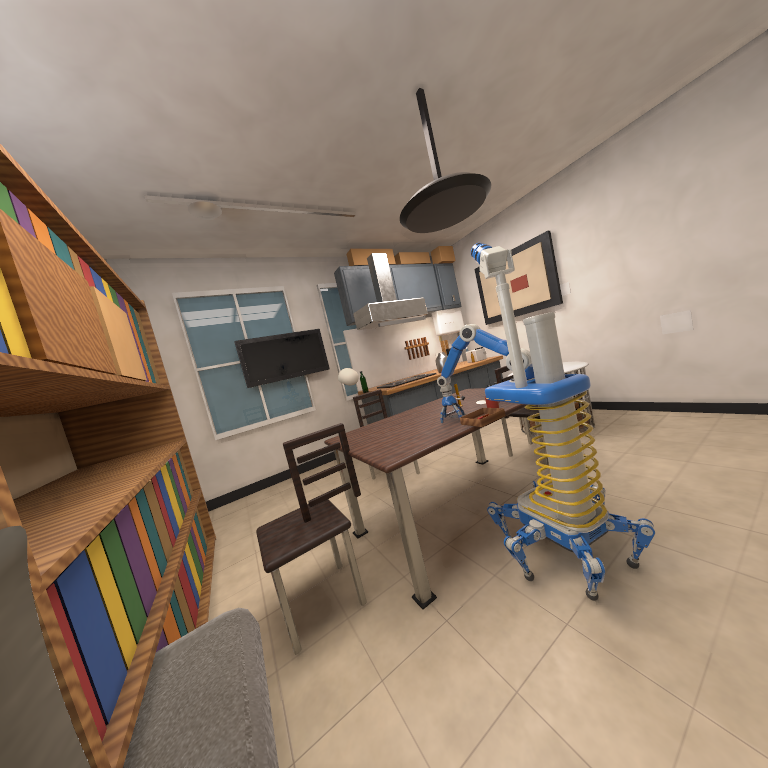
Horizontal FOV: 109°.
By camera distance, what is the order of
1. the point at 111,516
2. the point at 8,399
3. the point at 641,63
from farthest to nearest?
1. the point at 641,63
2. the point at 8,399
3. the point at 111,516

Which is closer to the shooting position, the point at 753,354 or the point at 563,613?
the point at 563,613

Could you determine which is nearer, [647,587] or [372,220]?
[647,587]

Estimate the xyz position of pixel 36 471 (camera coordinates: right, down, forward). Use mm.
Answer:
(-2171, 547, 1690)

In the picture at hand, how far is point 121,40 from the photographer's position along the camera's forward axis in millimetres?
1270

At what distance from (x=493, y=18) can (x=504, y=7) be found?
60mm

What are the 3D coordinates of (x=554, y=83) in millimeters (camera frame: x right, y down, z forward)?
(1292, -2278, 2050)

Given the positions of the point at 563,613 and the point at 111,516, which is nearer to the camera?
the point at 111,516

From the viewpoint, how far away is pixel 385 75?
1.704m

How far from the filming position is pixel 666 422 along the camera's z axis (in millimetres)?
2730

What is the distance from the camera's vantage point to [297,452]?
3.782m

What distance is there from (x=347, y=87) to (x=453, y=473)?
310.4 centimetres

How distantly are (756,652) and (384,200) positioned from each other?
385.7 centimetres

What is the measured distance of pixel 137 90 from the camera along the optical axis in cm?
147.7

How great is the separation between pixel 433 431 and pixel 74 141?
9.268 feet

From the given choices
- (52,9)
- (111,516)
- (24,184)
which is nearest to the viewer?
(111,516)

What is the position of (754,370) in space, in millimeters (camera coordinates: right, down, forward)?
(3343, -122, 2441)

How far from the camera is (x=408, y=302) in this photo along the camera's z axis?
11.178 ft

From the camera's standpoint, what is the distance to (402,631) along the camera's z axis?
4.188ft

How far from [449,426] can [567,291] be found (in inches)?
121.58

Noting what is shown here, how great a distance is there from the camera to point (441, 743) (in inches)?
34.87

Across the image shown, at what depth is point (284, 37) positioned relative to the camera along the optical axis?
1400mm

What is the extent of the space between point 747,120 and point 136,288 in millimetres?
5828
